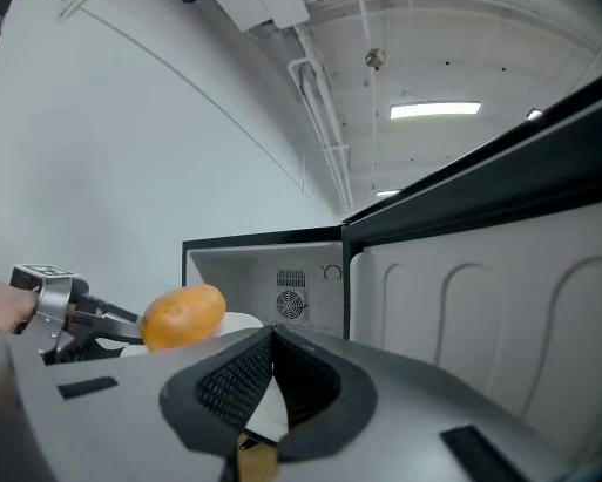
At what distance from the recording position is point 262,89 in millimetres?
1328

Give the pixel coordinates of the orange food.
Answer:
[183, 314]

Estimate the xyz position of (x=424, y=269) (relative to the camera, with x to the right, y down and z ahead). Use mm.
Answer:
(77, 18, 101)

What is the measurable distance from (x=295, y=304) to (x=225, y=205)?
0.698 m

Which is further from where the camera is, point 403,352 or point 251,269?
point 251,269

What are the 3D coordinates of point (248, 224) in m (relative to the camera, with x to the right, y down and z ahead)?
(-0.341, -0.106, 1.106)

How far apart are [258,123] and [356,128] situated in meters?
2.192

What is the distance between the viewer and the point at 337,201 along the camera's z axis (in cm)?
415.0

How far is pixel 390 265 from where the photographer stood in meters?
0.135

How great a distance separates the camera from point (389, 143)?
2.945 m

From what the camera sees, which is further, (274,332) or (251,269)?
(251,269)

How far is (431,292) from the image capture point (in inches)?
3.71

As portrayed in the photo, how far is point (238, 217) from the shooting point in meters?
1.016

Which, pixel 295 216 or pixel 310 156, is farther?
pixel 310 156

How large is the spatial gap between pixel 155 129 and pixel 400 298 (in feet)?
2.909

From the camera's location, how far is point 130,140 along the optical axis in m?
0.401

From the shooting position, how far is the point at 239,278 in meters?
0.521

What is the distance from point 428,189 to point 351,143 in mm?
3641
